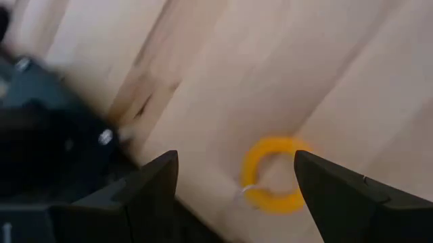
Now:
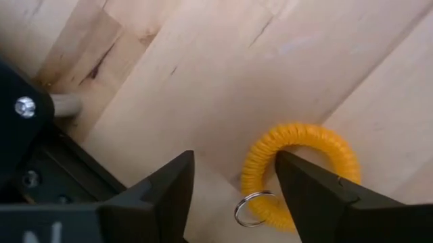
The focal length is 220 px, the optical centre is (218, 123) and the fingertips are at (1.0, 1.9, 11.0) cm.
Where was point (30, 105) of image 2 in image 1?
[105, 137]
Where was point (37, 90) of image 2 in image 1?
[108, 127]
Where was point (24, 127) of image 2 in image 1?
[100, 152]
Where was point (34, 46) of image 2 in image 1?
[105, 98]
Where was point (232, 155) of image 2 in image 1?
[234, 160]
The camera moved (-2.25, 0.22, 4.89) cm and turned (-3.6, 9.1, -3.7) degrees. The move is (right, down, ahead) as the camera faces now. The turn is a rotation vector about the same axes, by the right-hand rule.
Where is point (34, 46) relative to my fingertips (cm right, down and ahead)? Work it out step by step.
Match in image 1: (105, 98)
Lens distortion: small
Without the rotation = (105, 98) rotated by (3.6, -9.1, 3.7) degrees = (58, 71)
Shift in y = 71 - 46 = 25 px
Pixels from centre = 71 - 123 = -52 px
Depth = (focal length * move down - pixels from centre * move ahead) / shift = (220 * 0.22 - (-52) * 4.89) / 25 = (48.4 - (-254.28)) / 25 = 302.68 / 25 = 12.1 cm
Right of the camera = (x - centre x) * depth / focal length = (34 - 218) * 12.1 / 220 = -10.1 cm
Down from the camera = (y - centre y) * depth / focal length = (46 - 123) * 12.1 / 220 = -4.2 cm
Offset = (right, down, depth) - fingertips = (-10.1, -4.2, 12.1) - (1.0, 1.9, 11.0) = (-11.1, -6.1, 1.1) cm
Is that point where the fingertips would close? no
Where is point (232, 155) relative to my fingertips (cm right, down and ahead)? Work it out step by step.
Match in image 1: (234, 160)
Lens distortion: small
Without the rotation = (234, 160) rotated by (3.6, -9.1, 3.7) degrees = (197, 146)
Shift in x = 197 - 232 = -35 px
Pixels from centre = 197 - 218 = -21 px
Depth = (focal length * move right - pixels from centre * move ahead) / shift = (220 * (-2.25) - (-21) * 4.89) / (-35) = (-495 - (-102.69)) / (-35) = -392.31 / (-35) = 11.2 cm
Right of the camera = (x - centre x) * depth / focal length = (232 - 218) * 11.2 / 220 = 0.7 cm
Down from the camera = (y - centre y) * depth / focal length = (155 - 123) * 11.2 / 220 = 1.6 cm
Offset = (right, down, depth) - fingertips = (0.7, 1.6, 11.2) - (1.0, 1.9, 11.0) = (-0.3, -0.3, 0.2) cm
Is that point where the fingertips would close? yes
